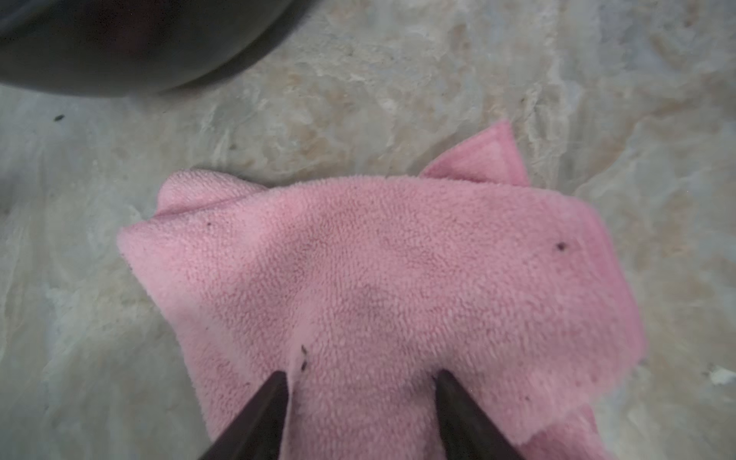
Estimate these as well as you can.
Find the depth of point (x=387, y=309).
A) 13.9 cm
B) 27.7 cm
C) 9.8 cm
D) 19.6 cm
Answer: C
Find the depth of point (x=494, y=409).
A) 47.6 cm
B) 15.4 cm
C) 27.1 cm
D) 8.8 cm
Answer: D
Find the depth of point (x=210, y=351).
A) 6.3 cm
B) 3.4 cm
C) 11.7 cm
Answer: C
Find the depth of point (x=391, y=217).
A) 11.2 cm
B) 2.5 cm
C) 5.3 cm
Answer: A
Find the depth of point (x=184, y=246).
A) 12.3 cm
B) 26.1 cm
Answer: A
